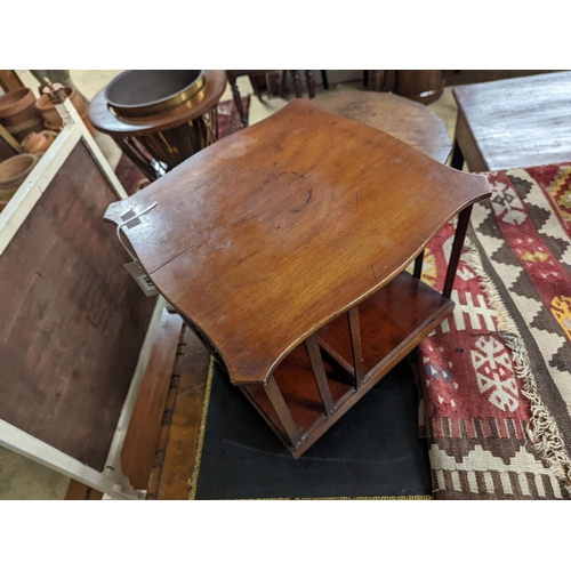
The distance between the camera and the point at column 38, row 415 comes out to 81.0 centimetres.
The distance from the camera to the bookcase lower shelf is 82.7 centimetres.
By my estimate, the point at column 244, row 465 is 87.4 centimetres from the camera.
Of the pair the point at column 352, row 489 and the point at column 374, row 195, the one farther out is the point at column 352, row 489.
